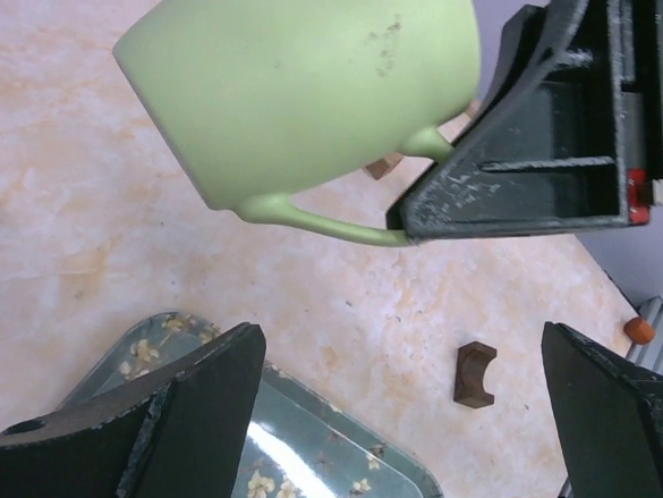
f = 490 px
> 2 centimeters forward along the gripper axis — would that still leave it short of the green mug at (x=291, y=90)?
Yes
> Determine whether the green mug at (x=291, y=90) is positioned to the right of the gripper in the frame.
No
